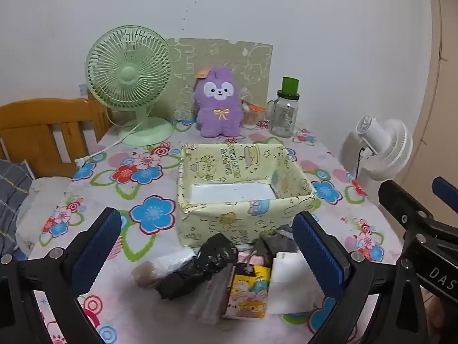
Using a depth slice that isolates whichever of the cartoon packet near (248, 289) and the purple plush is nearer, would the slice contain the purple plush?

no

Is the arm less likely to bump nearby things while moving the purple plush than while moving the cartoon packet near (248, 289)?

no

For the sentence 'the yellow cartoon-print box near (219, 163) is ___ than the cartoon packet near (248, 289)', which word would give a correct statement, smaller or bigger?

bigger

A horizontal line sweeps down the photo from the top edge. Which of the purple plush or the cartoon packet near (248, 289) does it touch first?

the purple plush

